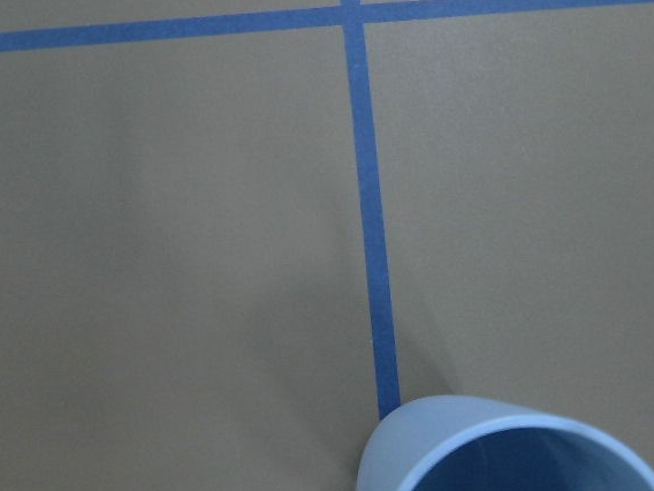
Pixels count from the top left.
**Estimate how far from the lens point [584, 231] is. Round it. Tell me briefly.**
Looks like 25 centimetres.

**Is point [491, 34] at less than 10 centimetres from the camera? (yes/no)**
No.

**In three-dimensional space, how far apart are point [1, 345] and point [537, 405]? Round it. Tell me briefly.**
About 24 centimetres, straight-line.

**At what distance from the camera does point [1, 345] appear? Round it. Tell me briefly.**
Somewhere near 24 centimetres.

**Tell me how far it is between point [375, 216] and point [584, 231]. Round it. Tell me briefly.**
Close to 10 centimetres.

